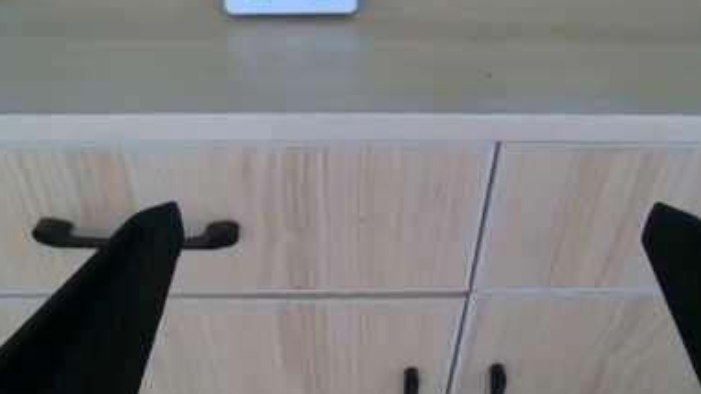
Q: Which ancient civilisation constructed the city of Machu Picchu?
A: The Inca civilisation
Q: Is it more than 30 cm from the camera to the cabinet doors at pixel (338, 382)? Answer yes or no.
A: yes
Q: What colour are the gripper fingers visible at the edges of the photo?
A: The gripper fingers are black.
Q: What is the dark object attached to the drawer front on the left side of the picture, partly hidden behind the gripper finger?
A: It is a drawer handle.
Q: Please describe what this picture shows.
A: The picture shows a light wood-grain cabinet with drawers, doors and dark handles beneath a countertop bearing a partly visible pale object, with two black gripper fingers in the foreground.
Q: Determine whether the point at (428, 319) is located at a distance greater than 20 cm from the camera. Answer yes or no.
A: yes
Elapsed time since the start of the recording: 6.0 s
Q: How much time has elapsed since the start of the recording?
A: 6.0 seconds
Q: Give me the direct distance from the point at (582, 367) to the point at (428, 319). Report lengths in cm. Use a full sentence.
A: The real-world distance between the point at (582, 367) and the point at (428, 319) is approximately 15.0 cm.
